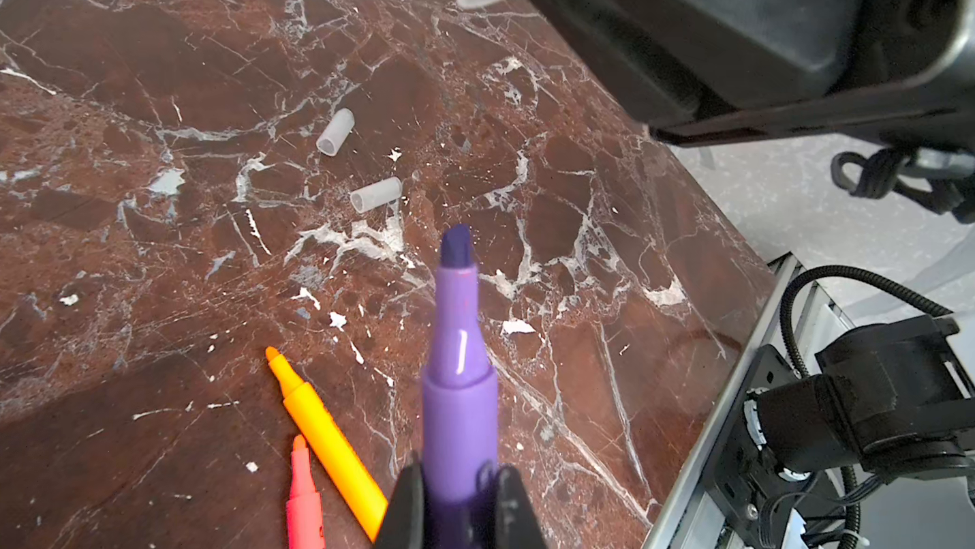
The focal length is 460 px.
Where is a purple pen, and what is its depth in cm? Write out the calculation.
Location: (458, 372)
Endpoints: (423, 434), (497, 434)
Size in pixels = 497 - 423 = 74 px
Physical size ≈ 1.3 cm
Depth = focal length · physical size / size in pixels = 460 · 1.3 / 74 = 8.1 cm
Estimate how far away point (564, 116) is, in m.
0.53
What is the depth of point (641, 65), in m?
0.11
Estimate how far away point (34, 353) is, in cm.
20.1
